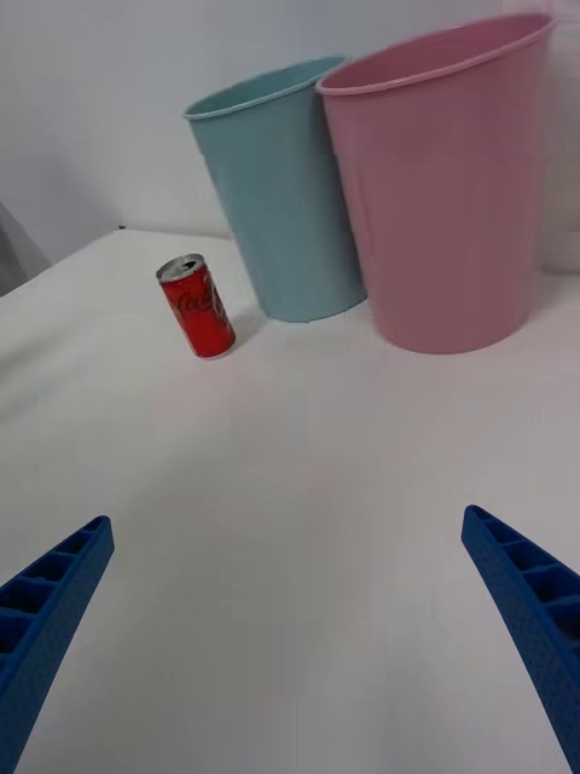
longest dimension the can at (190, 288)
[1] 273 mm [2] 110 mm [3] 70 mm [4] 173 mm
2
